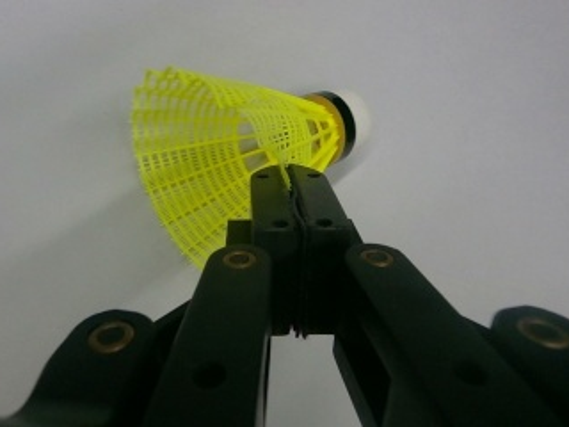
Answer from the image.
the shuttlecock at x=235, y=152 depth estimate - 13.7 centimeters.
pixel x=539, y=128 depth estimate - 20.5 centimeters.
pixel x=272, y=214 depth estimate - 9.3 centimeters.
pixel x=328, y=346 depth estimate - 15.1 centimeters.
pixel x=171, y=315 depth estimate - 7.4 centimeters.
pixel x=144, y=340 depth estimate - 5.9 centimeters.
